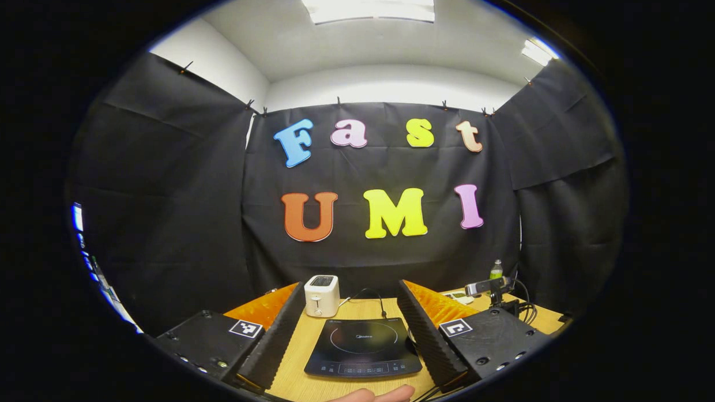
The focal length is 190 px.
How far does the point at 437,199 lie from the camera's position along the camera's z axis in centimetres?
103.3

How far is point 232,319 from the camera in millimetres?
60

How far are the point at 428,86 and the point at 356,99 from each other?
935 millimetres

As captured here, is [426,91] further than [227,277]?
Yes

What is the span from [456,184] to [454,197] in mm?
101

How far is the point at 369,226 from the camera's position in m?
1.008

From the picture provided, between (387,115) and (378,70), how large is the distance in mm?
1198

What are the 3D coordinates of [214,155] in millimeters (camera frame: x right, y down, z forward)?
(-846, -315, 823)

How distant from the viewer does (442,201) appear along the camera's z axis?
1.030 m

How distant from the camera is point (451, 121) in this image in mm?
1156

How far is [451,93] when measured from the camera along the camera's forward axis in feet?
4.709

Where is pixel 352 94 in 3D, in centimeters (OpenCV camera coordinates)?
(-5.2, -124.4, 161.1)

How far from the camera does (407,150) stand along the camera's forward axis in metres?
1.109

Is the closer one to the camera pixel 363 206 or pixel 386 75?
pixel 363 206

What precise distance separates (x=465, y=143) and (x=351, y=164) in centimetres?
82.2

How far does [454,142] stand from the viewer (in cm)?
110.6

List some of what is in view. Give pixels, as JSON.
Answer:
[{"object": "cooktop", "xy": [362, 345]}, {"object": "stand", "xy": [496, 300]}]
